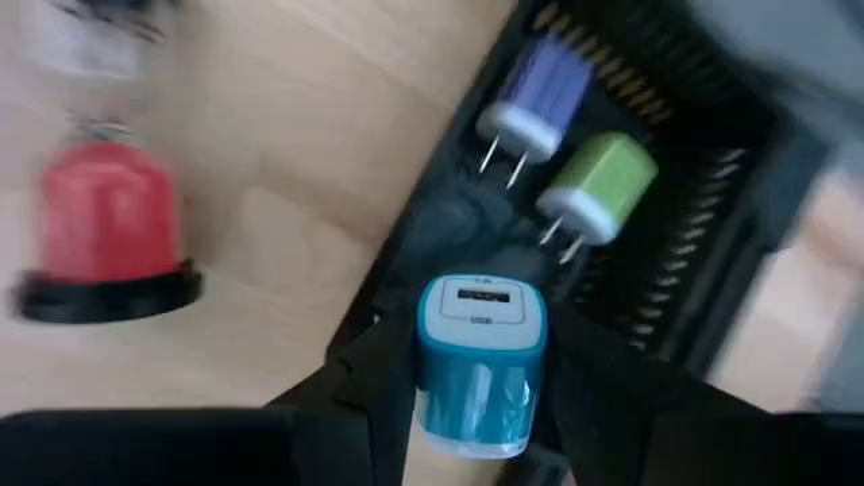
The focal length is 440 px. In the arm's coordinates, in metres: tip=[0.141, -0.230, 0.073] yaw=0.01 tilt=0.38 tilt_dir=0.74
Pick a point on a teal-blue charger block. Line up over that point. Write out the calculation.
Teal-blue charger block: pixel (481, 354)
Going straight down, the gripper lands at: (477, 319)
Offset right in the image ≈ -0.009 m
Offset up in the image ≈ 0.000 m
Image right, in the arm's axes = (cos(yaw), sin(yaw)) = (cos(0.01), sin(0.01)) = (1.000, 0.010)
Image up, in the arm's axes = (-sin(yaw), cos(yaw)) = (-0.010, 1.000)
Move = offset right × image right + offset up × image up = -0.009 × (1.000, 0.010) + 0.000 × (-0.010, 1.000) = (-0.009, 0.000) m
Goal = tip + move = (0.141, -0.230) + (-0.009, 0.000) = (0.132, -0.230) m
Length of the move = √((-0.009)² + 0.000²) = 0.009 m
Lined up before moving (within 0.02 m)? 0.009 < 0.02, so yes
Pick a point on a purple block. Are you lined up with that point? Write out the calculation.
Purple block: pixel (536, 93)
Going straight down, the gripper lands at: (477, 319)
Offset right in the image ≈ 0.042 m
Offset up in the image ≈ 0.068 m
Image right, in the arm's axes = (cos(yaw), sin(yaw)) = (cos(0.01), sin(0.01)) = (1.000, 0.010)
Image up, in the arm's axes = (-sin(yaw), cos(yaw)) = (-0.010, 1.000)
Move = offset right × image right + offset up × image up = 0.042 × (1.000, 0.010) + 0.068 × (-0.010, 1.000) = (0.041, 0.068) m
Goal = tip + move = (0.141, -0.230) + (0.041, 0.068) = (0.182, -0.162) m
Length of the move = √(0.041² + 0.068²) = 0.079 m
Lined up (within 0.02 m)? 0.079 ≥ 0.02, so no
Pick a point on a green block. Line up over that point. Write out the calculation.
Green block: pixel (602, 182)
Going straight down, the gripper lands at: (477, 319)
Offset right in the image ≈ 0.073 m
Offset up in the image ≈ 0.036 m
Image right, in the arm's axes = (cos(yaw), sin(yaw)) = (cos(0.01), sin(0.01)) = (1.000, 0.010)
Image up, in the arm's axes = (-sin(yaw), cos(yaw)) = (-0.010, 1.000)
Move = offset right × image right + offset up × image up = 0.073 × (1.000, 0.010) + 0.036 × (-0.010, 1.000) = (0.073, 0.037) m
Goal = tip + move = (0.141, -0.230) + (0.073, 0.037) = (0.214, -0.193) m
Length of the move = √(0.073² + 0.037²) = 0.082 m
Lined up before moving (within 0.02 m)? 0.082 ≥ 0.02, so no
